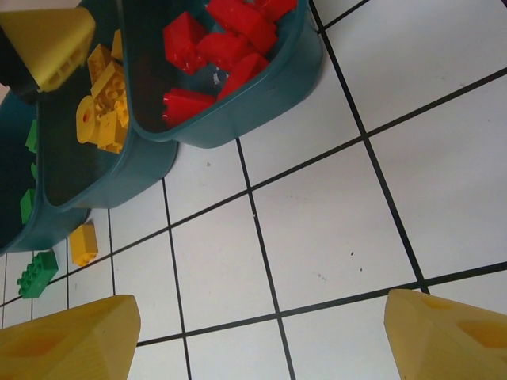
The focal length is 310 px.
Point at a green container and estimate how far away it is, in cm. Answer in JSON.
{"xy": [289, 78], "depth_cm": 20.7}
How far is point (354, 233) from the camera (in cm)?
20.7
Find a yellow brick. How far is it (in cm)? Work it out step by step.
Pixel: (83, 241)
Opposite edges: (81, 225), (85, 264)
Size in pixels = √((85 − 81)² + (264 − 225)²) = 39 px
True size ≈ 4.7 cm
Depth = focal length × true size ÷ size in pixels = 310 × 4.7 ÷ 39 = 37.4 cm
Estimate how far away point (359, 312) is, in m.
0.20
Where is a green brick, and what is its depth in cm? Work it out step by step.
Pixel: (34, 280)
Opposite edges: (22, 296), (53, 253)
Size in pixels = √((53 − 22)² + (296 − 253)²) = 53 px
True size ≈ 6.9 cm
Depth = focal length × true size ÷ size in pixels = 310 × 6.9 ÷ 53 = 40.4 cm
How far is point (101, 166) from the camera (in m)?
0.39
